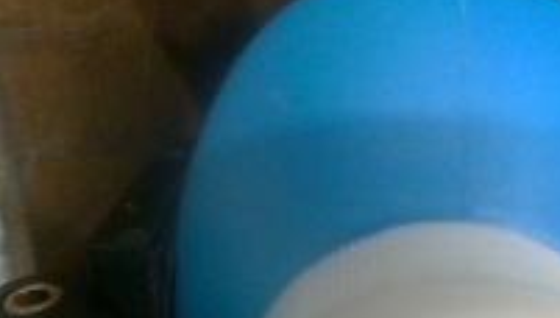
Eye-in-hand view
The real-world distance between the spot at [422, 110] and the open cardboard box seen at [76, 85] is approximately 5.1 cm.
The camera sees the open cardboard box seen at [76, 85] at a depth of 9.1 cm.
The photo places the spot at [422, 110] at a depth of 7.1 cm.
